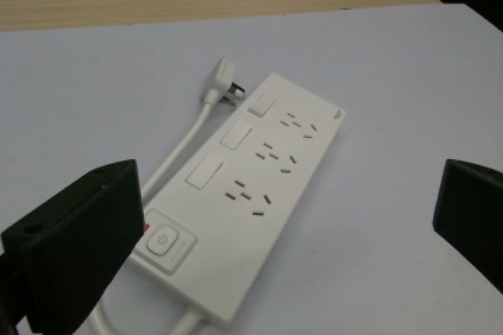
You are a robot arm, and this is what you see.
In a left-right flipped copy of this picture, which side would the round power button located at x=161, y=242 be on relative to the power strip, right or left?
Right.
For which would a laser rangefinder at the camera measure a longer light flight time: the round power button located at x=161, y=242 or the plug?
The plug.
To shift a digital zoom from framing the round power button located at x=161, y=242 to framing the power strip, which horizontal direction must the view pan in the image, right or left?
Right.
Cropping away the upper part of the picture bit by bit, which of the power strip or the plug is the last to remain?
The power strip.
Starting at the camera, which would the arm touch after the longer straight move, the plug or the round power button located at x=161, y=242?
The plug.
If the photo were flipped upside down, which of the plug or the round power button located at x=161, y=242 would end up nearer the top edge?
The round power button.
